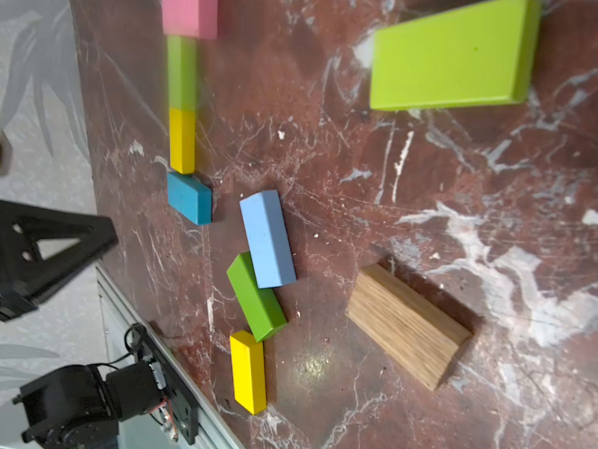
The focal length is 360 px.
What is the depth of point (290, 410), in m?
0.288
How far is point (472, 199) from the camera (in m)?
0.152
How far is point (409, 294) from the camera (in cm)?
17.7
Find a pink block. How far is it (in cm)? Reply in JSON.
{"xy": [192, 0], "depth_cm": 25.0}
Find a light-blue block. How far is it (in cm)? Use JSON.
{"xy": [259, 208], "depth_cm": 24.1}
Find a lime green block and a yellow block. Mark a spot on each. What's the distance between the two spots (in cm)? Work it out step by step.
Lime green block: at (453, 58), depth ≈ 13.3 cm
Yellow block: at (245, 347), depth ≈ 29.4 cm
Offset across the image ≈ 17.1 cm
Depth offset = 29.4 − 13.3 = 16.1 cm
Distance = √(offset across the image² + depth offset²) = √(17.1² + 16.1²) = 23.5 cm
